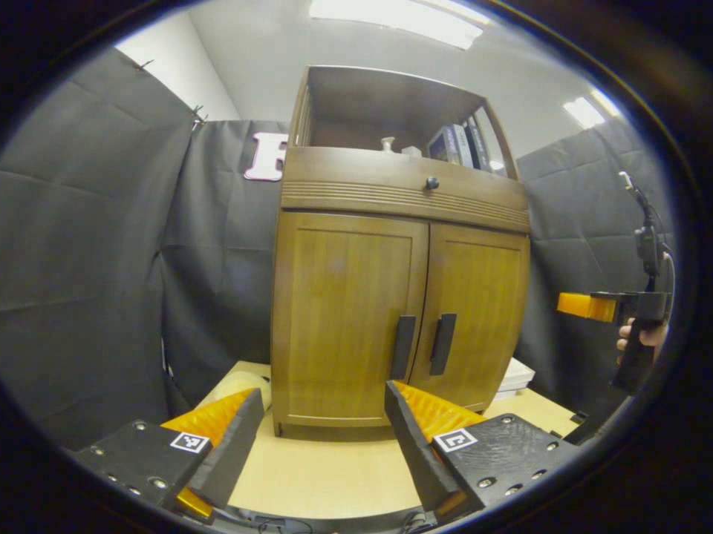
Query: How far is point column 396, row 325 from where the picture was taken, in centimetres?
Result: ~47.8 cm
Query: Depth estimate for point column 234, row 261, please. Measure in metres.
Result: ~0.916 m
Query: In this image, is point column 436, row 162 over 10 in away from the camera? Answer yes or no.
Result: yes
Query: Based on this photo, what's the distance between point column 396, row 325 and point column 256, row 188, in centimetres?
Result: ~91.8 cm
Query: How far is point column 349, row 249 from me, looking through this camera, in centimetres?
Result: ~47.8 cm
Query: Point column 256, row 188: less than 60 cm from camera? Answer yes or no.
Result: no
